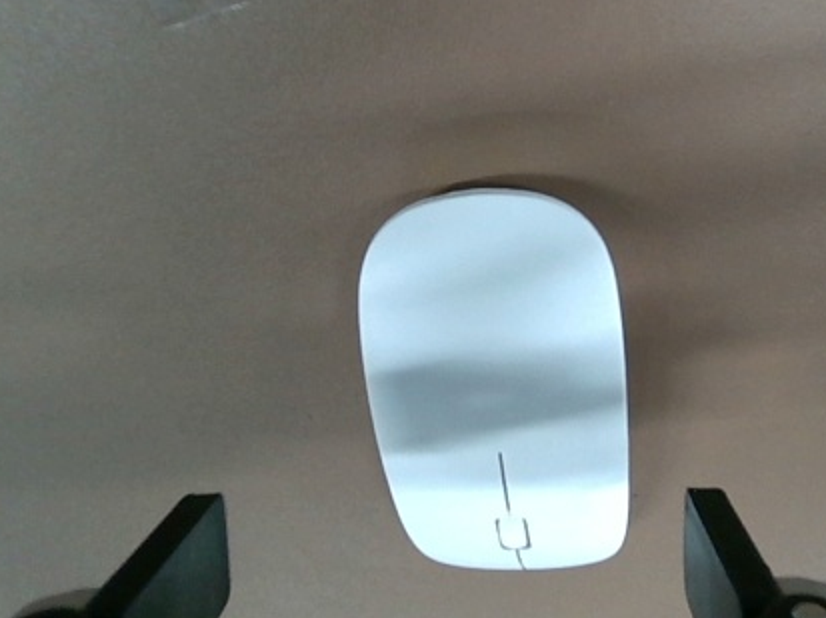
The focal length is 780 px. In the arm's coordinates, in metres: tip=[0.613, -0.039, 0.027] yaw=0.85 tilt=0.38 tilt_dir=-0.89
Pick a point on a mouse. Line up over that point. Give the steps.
Mouse: at (497, 405)
Going straight down, the gripper lands at: (468, 444)
Error right in the picture ≈ 0.007 m
Error up in the picture ≈ 0.012 m
Picture right, in the arm's axes = (cos(yaw), sin(yaw)) = (cos(0.85), sin(0.85)) = (0.660, 0.751)
Picture up, in the arm's axes = (-sin(yaw), cos(yaw)) = (-0.751, 0.660)
Move = error right × picture right + error up × picture up = 0.007 × (0.660, 0.751) + 0.012 × (-0.751, 0.660) = (-0.004, 0.013) m
Goal = tip + move = (0.613, -0.039) + (-0.004, 0.013) = (0.609, -0.026) m
Length of the move = √((-0.004)² + 0.013²) = 0.014 m
Lined up already (within 0.02 m)? 0.014 < 0.02, so yes
